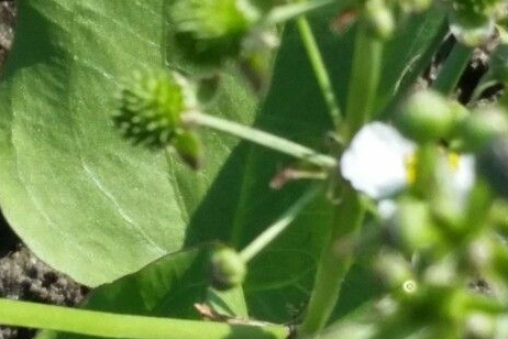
Q: What does the white flower located at column 398, row 166 measure lengthwise, in inches? Digits only.
A: 0.5
Q: Find the distance between the green stem located at column 111, row 324 and the white flower located at column 398, row 166. (in inches) Digits only.
A: 1.5
